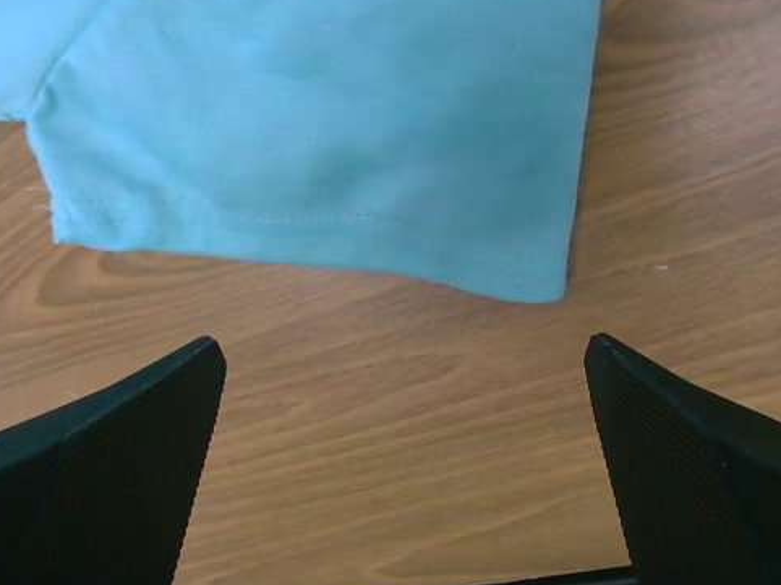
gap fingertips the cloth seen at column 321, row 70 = 0.078 m
